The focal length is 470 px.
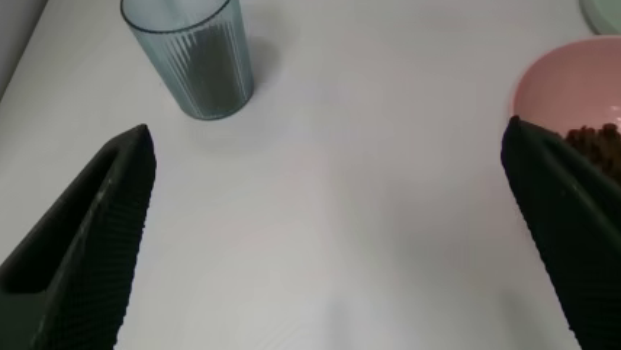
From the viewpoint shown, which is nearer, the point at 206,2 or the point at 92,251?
the point at 92,251

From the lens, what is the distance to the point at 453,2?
45.2cm

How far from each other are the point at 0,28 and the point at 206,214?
30.8 cm

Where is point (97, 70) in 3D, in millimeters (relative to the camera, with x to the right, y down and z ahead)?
(-212, -104, 453)

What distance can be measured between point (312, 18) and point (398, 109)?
141 mm

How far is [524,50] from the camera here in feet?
1.35

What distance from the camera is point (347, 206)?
0.35 m

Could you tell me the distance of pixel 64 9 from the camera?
509 mm

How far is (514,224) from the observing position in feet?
1.10

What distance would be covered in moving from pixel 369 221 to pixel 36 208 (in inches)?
10.68

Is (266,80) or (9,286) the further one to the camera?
(266,80)

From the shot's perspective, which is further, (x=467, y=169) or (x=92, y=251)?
(x=467, y=169)

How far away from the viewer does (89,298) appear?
0.08m

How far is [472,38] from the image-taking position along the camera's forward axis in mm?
426

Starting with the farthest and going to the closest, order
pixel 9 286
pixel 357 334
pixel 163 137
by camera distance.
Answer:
pixel 163 137
pixel 357 334
pixel 9 286

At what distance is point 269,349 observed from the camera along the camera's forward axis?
0.31m

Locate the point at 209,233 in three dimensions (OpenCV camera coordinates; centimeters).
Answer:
(-7.6, 4.4, 35.3)

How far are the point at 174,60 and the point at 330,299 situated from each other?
0.20 m

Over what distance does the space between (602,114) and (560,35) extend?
104 mm

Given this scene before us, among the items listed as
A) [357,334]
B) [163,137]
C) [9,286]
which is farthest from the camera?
[163,137]

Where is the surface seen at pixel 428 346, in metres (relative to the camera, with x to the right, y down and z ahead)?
(0.074, 0.107, 0.300)

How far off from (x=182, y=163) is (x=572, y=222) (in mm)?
335

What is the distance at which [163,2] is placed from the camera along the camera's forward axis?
1.224 ft
